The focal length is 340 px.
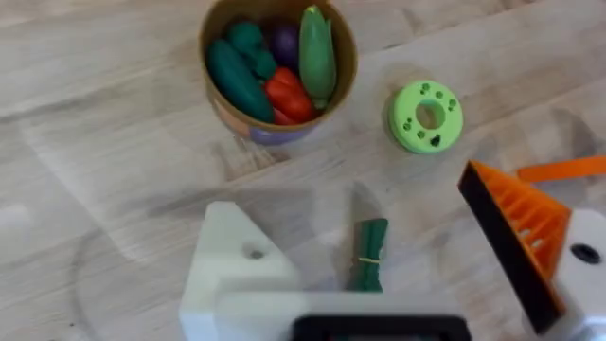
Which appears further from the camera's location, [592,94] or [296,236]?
[592,94]

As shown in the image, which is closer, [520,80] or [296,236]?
[296,236]

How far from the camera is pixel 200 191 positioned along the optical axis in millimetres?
370

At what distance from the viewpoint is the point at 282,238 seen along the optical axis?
374 mm

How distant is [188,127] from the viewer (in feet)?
1.267

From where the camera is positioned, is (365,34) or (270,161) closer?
(270,161)

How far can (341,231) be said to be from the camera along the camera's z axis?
388 mm

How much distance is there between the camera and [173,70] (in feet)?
1.316

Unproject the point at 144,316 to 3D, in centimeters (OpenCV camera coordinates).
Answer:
(-14.9, 13.7, 33.1)

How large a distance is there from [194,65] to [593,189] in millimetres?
549

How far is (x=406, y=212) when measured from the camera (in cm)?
40.9

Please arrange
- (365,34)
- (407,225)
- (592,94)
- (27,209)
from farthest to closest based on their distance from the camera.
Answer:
(592,94) > (365,34) > (407,225) > (27,209)

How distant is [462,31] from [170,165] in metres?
0.440

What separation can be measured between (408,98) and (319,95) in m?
0.133

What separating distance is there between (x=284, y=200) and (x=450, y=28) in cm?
35.0

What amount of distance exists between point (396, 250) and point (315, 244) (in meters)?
0.095

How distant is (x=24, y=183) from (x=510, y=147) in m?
0.569

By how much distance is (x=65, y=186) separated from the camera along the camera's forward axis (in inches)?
13.64

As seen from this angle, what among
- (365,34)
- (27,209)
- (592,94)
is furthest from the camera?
(592,94)

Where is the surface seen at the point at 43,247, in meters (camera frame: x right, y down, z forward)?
(-0.245, 0.070, 0.329)

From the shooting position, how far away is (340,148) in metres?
0.414

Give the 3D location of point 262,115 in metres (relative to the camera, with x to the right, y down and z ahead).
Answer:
(-0.036, -0.057, 0.334)

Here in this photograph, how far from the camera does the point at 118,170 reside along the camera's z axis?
0.360 metres
